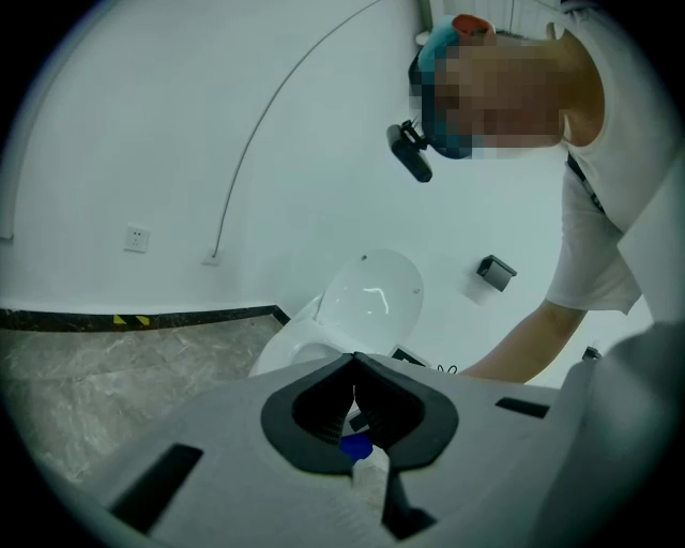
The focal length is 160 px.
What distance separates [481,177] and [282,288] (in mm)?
1550

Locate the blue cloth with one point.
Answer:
(355, 446)

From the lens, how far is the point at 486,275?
2.166ft

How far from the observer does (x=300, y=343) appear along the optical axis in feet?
1.456

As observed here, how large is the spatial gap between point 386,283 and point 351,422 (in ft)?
1.635

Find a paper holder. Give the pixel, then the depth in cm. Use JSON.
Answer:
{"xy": [495, 273], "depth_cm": 63.7}

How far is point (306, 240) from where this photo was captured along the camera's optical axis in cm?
111.1

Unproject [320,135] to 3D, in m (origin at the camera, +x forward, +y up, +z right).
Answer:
(0.702, 0.743, -0.126)

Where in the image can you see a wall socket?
(135, 239)

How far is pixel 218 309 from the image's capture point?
0.764 meters

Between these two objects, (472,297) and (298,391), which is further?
(472,297)

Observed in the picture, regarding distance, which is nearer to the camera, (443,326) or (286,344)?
(286,344)

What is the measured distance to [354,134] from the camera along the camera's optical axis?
2.799 ft

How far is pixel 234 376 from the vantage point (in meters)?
0.580

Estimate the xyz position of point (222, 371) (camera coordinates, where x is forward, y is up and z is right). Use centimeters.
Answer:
(55.6, -43.9, -54.6)

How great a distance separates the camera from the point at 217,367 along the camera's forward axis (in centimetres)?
55.8

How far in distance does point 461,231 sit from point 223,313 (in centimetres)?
143.2

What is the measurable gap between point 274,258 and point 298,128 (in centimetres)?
72.2

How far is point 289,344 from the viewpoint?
0.414m

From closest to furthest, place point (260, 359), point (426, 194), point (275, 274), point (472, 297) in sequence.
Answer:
point (260, 359) → point (472, 297) → point (426, 194) → point (275, 274)
